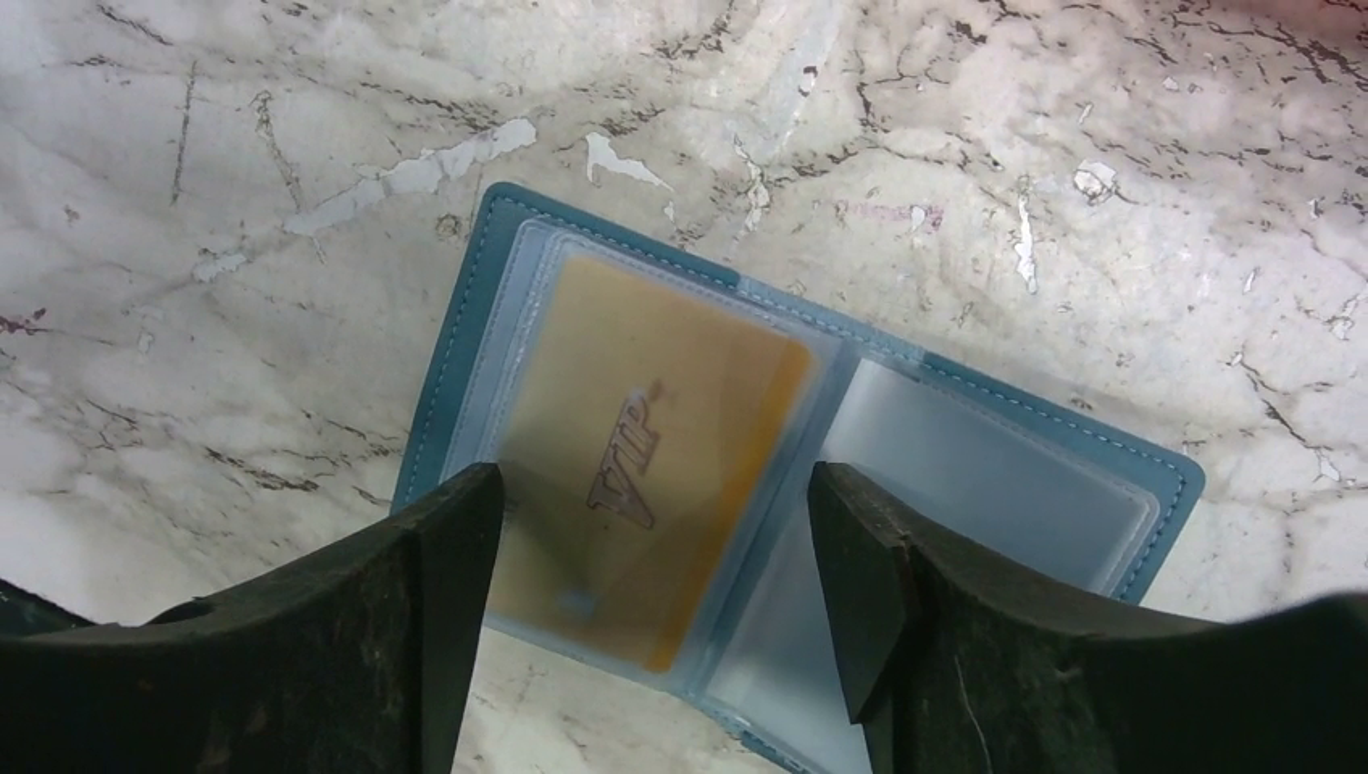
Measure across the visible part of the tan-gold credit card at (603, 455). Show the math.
Real size ~ 5.7 cm
Edge pixels: (509, 420), (744, 509)
Size in the image = sqrt((744 - 509)**2 + (509 - 420)**2) = 251 px
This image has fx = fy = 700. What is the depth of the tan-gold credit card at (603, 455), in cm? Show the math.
Depth = focal length * real size / size in the image = 700 * 5.7 / 251 = 15.9 cm
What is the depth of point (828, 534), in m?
0.140
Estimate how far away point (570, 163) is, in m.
0.150
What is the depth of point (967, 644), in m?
0.072
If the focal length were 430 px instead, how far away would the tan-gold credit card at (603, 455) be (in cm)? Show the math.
Depth = focal length * real size / size in the image = 430 * 5.7 / 251 = 9.8 cm
